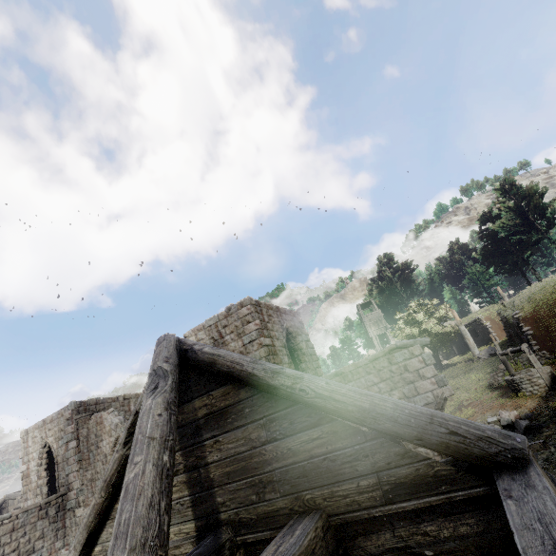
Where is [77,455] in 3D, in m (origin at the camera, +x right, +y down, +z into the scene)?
(-11.15, 9.99, 16.80)

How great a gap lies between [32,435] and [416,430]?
24918 millimetres

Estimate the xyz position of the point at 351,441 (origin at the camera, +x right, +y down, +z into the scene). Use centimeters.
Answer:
(95, 213, 384)

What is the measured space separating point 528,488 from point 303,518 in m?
2.60

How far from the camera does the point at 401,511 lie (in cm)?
349

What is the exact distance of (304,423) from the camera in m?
4.21

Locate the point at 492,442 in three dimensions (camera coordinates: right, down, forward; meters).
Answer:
(2.22, 1.71, 3.04)

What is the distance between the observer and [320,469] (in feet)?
13.1

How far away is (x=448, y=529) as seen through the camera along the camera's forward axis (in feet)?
10.6

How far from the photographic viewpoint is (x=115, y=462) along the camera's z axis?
5718 mm

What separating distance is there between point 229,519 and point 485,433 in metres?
3.87

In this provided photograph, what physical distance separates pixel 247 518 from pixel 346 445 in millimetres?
2016

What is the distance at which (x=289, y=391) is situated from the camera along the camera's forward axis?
4.24 m

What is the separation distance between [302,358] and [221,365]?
39.8ft

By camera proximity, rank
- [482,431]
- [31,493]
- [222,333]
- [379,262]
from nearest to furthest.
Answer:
1. [482,431]
2. [222,333]
3. [31,493]
4. [379,262]

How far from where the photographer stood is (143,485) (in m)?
2.71

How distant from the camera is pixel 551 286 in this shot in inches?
684

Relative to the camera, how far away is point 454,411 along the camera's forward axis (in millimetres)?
17636

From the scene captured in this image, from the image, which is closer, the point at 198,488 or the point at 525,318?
the point at 198,488

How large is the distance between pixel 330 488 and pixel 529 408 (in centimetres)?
1385

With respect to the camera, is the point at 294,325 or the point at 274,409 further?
the point at 294,325

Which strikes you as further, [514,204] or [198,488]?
[514,204]

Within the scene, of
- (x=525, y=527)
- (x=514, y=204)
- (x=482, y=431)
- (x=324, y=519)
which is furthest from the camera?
(x=514, y=204)
